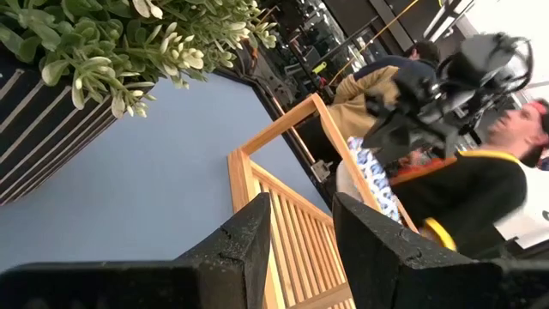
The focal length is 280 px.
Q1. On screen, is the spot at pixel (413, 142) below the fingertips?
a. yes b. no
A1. b

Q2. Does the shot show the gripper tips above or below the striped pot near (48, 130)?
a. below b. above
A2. a

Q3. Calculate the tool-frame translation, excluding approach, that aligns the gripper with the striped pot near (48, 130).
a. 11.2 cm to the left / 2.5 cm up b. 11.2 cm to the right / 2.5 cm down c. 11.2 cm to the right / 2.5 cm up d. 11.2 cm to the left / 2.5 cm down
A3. a

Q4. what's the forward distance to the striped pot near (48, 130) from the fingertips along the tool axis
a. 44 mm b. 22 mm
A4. b

